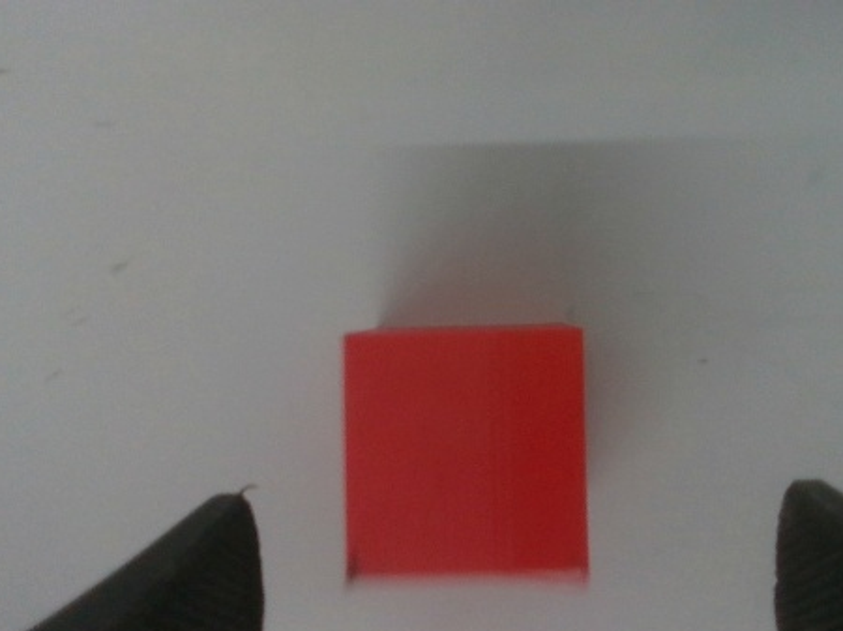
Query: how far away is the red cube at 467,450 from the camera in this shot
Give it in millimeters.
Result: It's 179 millimeters away.
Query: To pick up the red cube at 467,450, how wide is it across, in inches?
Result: My estimate is 2.0 inches.
